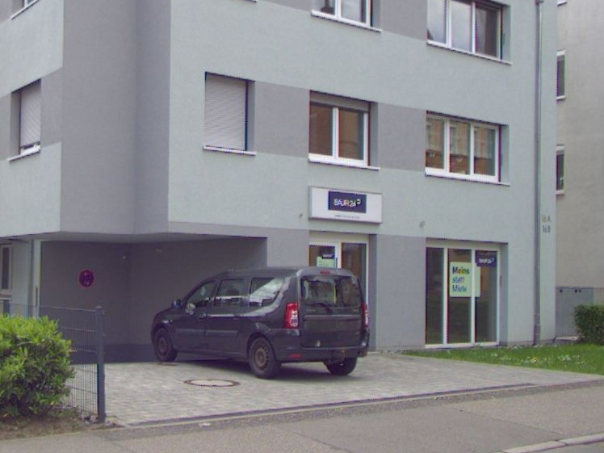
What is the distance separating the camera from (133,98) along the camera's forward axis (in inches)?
568

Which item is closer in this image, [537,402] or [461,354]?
[537,402]

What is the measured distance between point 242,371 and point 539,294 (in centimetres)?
1107

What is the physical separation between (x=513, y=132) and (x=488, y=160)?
0.88 m

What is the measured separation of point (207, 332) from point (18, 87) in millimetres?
6287

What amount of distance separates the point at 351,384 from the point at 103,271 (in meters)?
8.86

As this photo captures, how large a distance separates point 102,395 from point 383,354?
733cm

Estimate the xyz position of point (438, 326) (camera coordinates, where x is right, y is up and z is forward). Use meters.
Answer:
(2.95, -2.18, 18.90)

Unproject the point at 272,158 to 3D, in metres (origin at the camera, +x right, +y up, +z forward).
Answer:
(-0.59, 1.24, 15.41)

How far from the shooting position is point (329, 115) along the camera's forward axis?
16.8 metres

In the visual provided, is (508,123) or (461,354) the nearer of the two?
(461,354)

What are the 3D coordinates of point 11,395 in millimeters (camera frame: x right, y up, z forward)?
(-2781, -1570, 7274)

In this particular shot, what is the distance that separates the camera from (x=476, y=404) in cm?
1025

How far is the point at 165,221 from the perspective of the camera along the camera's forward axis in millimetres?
13612

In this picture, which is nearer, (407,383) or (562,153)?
(407,383)

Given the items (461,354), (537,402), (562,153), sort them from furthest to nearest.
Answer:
1. (562,153)
2. (461,354)
3. (537,402)

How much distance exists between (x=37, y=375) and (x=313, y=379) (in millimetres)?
5112

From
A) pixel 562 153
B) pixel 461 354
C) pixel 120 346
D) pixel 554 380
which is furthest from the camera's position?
pixel 562 153

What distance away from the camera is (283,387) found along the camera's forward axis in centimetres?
1071

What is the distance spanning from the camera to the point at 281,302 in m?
11.5

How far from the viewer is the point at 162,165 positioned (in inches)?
537

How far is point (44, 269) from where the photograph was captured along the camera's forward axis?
1737 cm

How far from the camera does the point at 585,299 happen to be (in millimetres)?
20404
